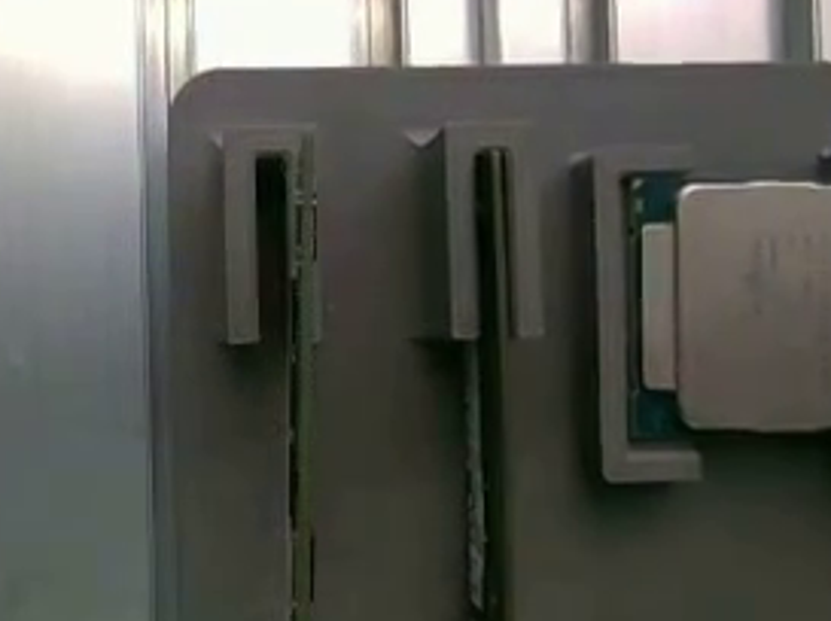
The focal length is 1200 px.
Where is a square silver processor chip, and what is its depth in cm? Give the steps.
Pixel: (780, 266)
Edge pixels: (783, 184), (783, 430)
Size in pixels = 430 - 184 = 246 px
True size: about 4.2 cm
Depth = focal length * true size / size in pixels = 1200 * 4.2 / 246 = 20.5 cm
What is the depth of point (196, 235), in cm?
21.7
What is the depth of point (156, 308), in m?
0.222
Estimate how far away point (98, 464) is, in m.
0.221
